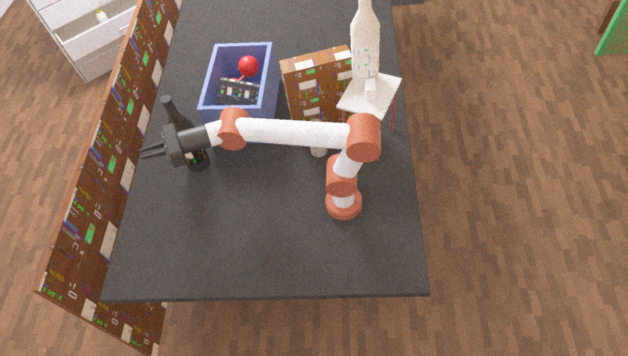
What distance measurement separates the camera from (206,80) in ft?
4.789

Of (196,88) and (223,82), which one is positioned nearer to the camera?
(223,82)

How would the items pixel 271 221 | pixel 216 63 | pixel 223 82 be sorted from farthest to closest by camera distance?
pixel 216 63, pixel 223 82, pixel 271 221

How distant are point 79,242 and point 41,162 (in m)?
1.391

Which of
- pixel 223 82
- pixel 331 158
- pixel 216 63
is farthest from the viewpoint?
pixel 216 63

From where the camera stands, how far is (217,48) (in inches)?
60.73

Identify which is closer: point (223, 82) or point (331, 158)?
point (331, 158)

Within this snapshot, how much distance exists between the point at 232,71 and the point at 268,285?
0.812 metres

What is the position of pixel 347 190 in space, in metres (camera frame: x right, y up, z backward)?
(0.089, -0.034, -1.200)

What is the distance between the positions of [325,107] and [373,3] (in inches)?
27.46

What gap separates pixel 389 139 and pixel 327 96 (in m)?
0.251

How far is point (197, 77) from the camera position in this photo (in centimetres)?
172.2

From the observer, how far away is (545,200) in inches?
80.58

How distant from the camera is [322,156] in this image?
145.1 cm

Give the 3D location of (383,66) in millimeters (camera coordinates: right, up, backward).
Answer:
(254, 409, -1659)

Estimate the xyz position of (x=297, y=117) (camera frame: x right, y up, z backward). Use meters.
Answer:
(-0.053, 0.192, -1.434)

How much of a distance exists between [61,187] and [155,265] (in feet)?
4.528

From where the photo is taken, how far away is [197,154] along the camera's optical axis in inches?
55.42

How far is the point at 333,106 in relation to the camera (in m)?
1.434

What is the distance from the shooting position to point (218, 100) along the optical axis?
4.768 ft

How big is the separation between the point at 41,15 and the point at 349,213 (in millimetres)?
2116

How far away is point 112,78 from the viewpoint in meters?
1.594
